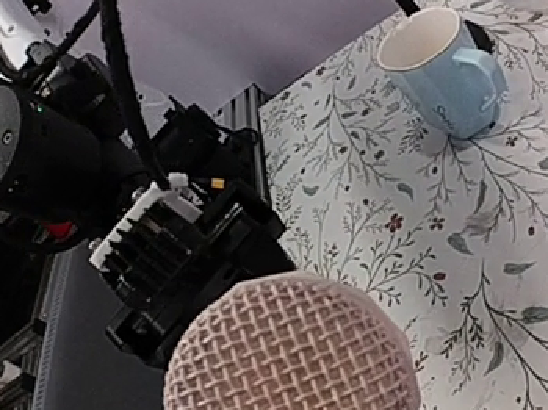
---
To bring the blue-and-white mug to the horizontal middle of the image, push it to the left.
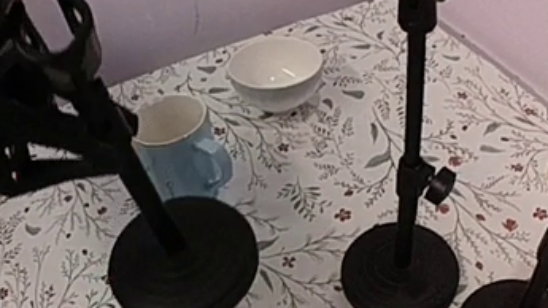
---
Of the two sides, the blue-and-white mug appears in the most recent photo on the left.
